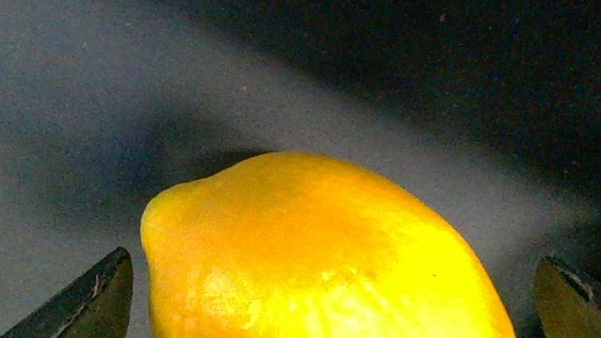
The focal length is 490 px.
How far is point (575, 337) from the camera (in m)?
0.088
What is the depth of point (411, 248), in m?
0.082
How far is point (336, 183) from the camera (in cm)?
8.7
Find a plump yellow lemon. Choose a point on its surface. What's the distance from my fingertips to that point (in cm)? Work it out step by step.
Where the fingertips would meet: pixel (331, 269), depth ≈ 10.0 cm
Plump yellow lemon: pixel (329, 289), depth ≈ 7.6 cm
Forward = object depth - fingertip depth = 7.6 - 10.0 = -2.4 cm
Right of the fingertips ≈ -0.2 cm
Down from the fingertips ≈ -0.2 cm
Total distance = sqrt(forward^2 + right^2 + down^2) = sqrt((-2.4)^2 + (-0.2)^2 + (-0.2)^2) = 2.4 cm
